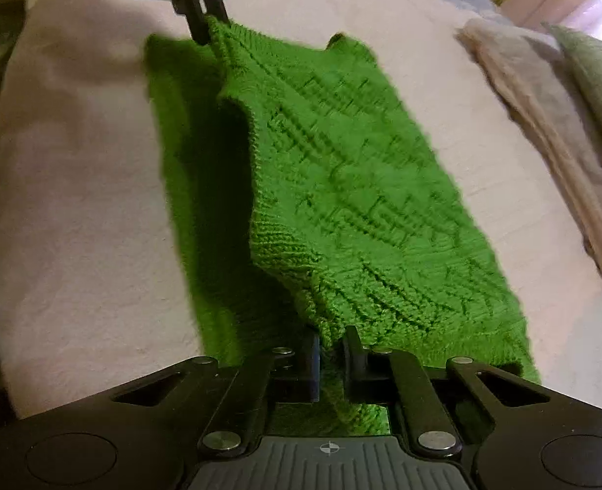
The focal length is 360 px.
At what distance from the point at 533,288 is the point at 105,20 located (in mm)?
510

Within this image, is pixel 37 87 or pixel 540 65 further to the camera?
pixel 540 65

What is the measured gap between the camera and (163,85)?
0.767ft

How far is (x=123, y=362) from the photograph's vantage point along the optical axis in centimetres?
15.4

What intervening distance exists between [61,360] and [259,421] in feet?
0.441

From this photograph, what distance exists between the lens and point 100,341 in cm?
15.3

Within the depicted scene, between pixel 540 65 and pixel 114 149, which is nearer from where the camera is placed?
pixel 114 149

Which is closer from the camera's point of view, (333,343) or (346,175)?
(333,343)

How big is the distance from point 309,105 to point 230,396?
0.761 feet

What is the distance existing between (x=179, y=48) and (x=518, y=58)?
2.113 ft

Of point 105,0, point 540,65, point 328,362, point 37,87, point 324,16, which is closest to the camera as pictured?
point 328,362

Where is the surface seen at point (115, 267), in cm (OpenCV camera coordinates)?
(-9.7, 1.2, 17.2)

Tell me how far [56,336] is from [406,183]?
250mm

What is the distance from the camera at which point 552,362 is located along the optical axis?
0.296 metres

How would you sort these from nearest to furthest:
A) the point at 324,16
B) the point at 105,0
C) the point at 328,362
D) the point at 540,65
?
1. the point at 328,362
2. the point at 105,0
3. the point at 324,16
4. the point at 540,65

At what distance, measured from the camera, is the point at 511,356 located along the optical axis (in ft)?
0.663

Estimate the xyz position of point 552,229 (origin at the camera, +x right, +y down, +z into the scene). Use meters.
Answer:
(0.361, -0.024, 0.429)

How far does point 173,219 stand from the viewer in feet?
0.645

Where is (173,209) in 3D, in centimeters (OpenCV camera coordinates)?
(-7.4, -2.0, 19.9)

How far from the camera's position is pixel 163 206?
198 millimetres

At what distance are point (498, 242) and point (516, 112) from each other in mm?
406

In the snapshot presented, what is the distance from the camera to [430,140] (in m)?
0.364

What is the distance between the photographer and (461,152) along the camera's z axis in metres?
0.386
